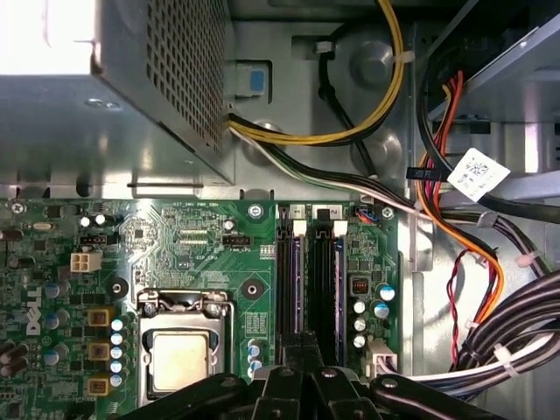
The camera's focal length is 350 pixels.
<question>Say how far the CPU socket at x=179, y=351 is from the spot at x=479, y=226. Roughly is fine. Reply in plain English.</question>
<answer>My estimate is 6 in.</answer>
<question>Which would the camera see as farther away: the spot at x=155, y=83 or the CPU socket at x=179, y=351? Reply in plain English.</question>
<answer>The CPU socket at x=179, y=351 is further.</answer>
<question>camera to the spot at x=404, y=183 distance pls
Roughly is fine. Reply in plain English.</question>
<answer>The depth is 8 in.</answer>
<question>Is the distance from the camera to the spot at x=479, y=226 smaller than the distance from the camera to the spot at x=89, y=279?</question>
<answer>Yes.</answer>
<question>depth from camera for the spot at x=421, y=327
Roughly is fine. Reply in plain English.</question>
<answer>The spot at x=421, y=327 sits about 8 in away.</answer>
